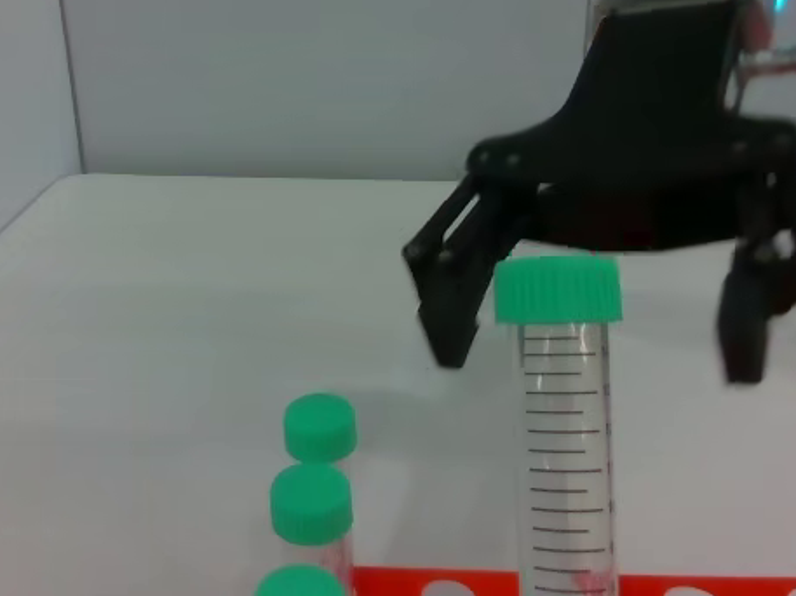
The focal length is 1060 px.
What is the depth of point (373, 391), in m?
0.54
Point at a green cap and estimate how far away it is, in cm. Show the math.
Pixel: (310, 494)
Edges: (311, 464), (311, 546)
Apparent span = 546 − 464 = 82 px
Physical span ≈ 2.1 cm
Distance from the camera = focal length × physical span ÷ apparent span = 1060 × 2.1 ÷ 82 = 27.1 cm
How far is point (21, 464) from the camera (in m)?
0.48
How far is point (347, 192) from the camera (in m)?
0.79
